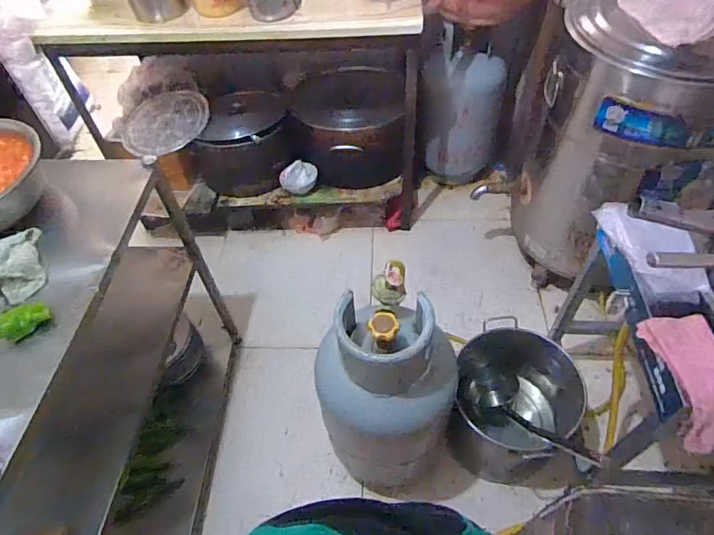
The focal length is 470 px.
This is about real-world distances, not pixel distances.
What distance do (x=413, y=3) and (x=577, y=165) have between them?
2.048 ft

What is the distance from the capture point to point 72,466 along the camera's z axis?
828 mm

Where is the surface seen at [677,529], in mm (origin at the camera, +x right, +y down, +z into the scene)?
(350, 286, 518)

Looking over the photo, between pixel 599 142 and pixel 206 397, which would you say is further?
pixel 206 397

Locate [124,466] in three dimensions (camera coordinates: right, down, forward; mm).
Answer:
(-441, 376, 900)

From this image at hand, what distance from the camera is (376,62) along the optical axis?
162.1cm

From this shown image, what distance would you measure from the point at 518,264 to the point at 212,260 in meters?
1.091

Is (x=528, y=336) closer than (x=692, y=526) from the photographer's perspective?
No

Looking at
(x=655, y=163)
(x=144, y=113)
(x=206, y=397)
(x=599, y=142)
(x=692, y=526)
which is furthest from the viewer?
(x=144, y=113)

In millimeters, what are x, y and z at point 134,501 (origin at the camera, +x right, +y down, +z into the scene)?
(-570, 598, 1214)

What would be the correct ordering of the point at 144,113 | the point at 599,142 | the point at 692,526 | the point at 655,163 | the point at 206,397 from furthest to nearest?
the point at 144,113 → the point at 206,397 → the point at 599,142 → the point at 655,163 → the point at 692,526

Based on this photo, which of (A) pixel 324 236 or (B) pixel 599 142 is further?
(A) pixel 324 236

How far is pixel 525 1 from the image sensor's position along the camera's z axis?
148.1 cm

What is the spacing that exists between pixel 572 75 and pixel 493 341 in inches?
27.88

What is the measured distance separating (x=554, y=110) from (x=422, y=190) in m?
0.665

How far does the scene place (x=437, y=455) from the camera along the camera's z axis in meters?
1.299

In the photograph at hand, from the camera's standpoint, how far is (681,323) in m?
0.797

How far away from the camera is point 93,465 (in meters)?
0.872

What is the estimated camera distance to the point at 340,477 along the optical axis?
1267 millimetres

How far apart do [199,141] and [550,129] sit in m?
1.086

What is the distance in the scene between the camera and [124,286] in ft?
3.025

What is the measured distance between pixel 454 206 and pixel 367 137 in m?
0.484

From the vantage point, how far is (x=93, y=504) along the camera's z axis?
2.799 feet
